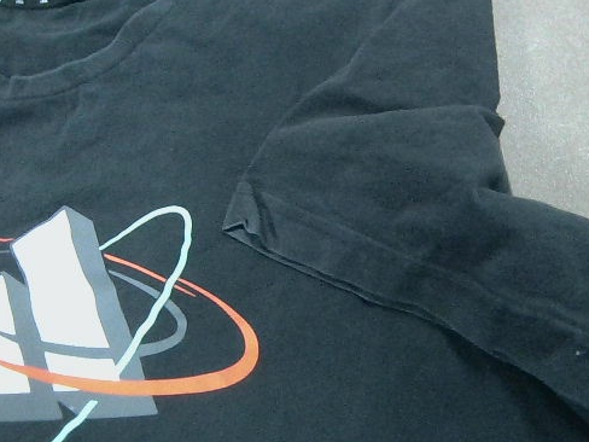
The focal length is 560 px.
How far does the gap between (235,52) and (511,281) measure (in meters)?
0.200

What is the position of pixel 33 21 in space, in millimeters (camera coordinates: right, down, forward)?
(-171, -131, 378)

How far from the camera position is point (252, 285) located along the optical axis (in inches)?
10.66

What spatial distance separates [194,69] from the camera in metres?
0.322

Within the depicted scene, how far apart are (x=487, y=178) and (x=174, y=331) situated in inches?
6.48

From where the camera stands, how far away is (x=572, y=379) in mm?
189

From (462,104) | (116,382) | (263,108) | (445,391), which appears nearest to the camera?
(445,391)

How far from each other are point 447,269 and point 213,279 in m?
0.118

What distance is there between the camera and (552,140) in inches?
9.83

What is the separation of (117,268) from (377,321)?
0.141 m

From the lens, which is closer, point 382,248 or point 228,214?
point 382,248

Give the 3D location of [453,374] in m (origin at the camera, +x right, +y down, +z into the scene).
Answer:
(0.066, 0.064, 0.227)

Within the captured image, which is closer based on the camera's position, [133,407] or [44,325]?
[133,407]

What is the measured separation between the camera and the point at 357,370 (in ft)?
0.793

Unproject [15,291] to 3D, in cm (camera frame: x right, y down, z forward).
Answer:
(-15.3, 3.9, 31.4)

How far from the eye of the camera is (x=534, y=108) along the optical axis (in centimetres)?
25.7

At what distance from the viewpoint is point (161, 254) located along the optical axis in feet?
0.959

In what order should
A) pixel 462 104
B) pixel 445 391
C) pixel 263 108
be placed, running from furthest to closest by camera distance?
pixel 263 108, pixel 462 104, pixel 445 391

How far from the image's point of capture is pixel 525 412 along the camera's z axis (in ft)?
0.701

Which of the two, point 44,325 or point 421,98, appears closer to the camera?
point 421,98

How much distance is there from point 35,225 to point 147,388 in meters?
0.120

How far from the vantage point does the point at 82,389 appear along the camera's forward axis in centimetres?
28.2

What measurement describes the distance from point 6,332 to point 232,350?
0.133 m
